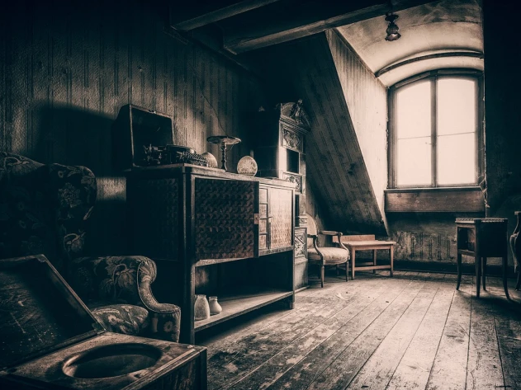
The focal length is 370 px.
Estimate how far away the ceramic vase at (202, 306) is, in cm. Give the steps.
Edges: (201, 294), (202, 320)
Real size ≈ 18.0 cm
Apparent size = √((202 - 201)² + (320 - 294)²) = 26 px
Distance = focal length · real size / apparent size = 370 · 18.0 / 26 = 256.2 cm
